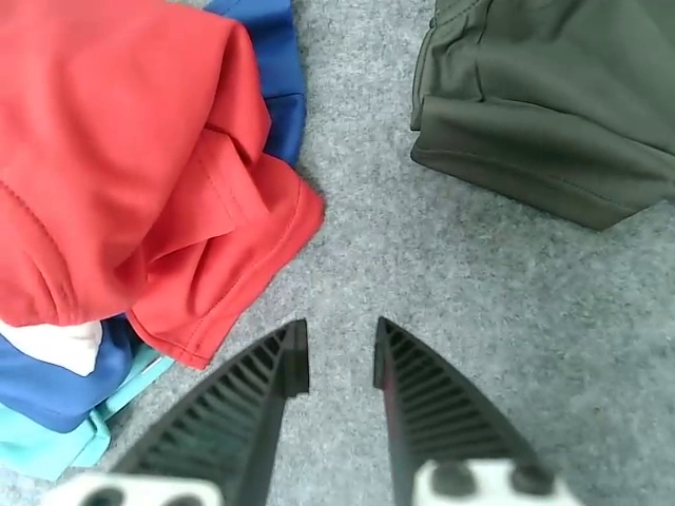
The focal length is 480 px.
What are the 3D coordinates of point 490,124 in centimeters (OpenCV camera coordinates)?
(7.5, -6.3, 23.2)

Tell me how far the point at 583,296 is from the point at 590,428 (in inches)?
2.68

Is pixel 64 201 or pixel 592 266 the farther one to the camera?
pixel 592 266

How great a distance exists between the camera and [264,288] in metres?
0.28

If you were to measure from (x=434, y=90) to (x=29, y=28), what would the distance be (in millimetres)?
197

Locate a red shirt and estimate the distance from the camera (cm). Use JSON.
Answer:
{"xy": [128, 158], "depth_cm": 17.5}

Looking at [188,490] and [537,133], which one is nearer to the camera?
[188,490]

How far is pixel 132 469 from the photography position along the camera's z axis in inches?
3.13

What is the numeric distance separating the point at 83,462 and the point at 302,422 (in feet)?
0.42

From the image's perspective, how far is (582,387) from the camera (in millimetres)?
250

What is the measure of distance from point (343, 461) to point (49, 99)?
21.9cm

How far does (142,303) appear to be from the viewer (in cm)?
24.0

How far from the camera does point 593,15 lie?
250mm

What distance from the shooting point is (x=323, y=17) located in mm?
288

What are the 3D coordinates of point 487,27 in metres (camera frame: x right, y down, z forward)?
(0.084, -0.125, 0.264)

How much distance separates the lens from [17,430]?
0.848 ft

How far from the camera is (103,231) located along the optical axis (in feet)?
0.55

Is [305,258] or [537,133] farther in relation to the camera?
[305,258]
